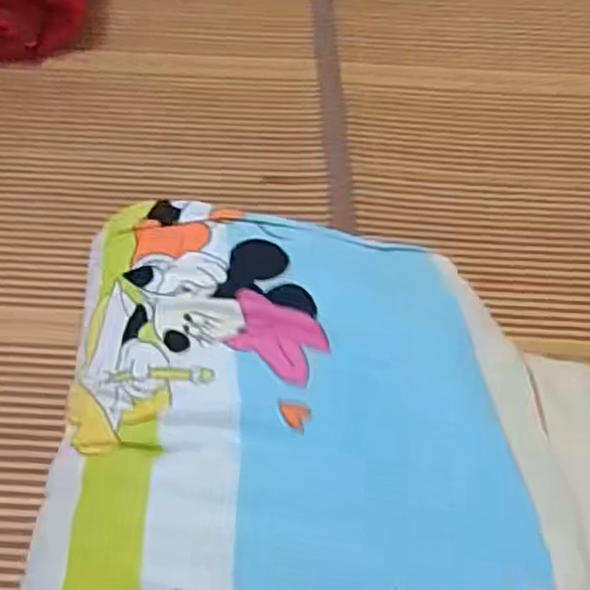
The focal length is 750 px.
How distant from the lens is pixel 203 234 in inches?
22.04

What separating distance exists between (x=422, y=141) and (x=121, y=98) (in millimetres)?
380

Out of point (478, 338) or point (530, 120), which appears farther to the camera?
point (530, 120)

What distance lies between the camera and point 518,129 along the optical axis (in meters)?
0.993

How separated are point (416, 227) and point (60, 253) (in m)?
0.448

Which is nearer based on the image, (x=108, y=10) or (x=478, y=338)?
(x=478, y=338)

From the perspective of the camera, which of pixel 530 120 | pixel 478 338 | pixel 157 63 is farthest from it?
pixel 530 120

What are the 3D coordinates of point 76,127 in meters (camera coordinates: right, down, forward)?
(-0.266, -0.205, 0.870)

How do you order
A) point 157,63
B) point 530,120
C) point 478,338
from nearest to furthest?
point 478,338, point 157,63, point 530,120

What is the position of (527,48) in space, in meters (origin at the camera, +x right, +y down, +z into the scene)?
(0.291, -0.318, 0.989)

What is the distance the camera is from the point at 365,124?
0.940 m

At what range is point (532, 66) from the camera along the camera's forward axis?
0.988 metres

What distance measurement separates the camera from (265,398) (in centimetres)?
48.4

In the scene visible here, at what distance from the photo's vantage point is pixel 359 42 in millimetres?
944

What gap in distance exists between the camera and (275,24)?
94.0 centimetres

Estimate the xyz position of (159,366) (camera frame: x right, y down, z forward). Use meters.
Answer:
(-0.092, 0.046, 0.494)

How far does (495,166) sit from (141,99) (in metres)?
0.458

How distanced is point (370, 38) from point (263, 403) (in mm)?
624

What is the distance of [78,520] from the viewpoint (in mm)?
440

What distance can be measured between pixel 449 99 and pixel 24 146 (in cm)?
53.2

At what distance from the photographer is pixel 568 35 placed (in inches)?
39.21

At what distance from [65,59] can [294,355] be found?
0.536 metres
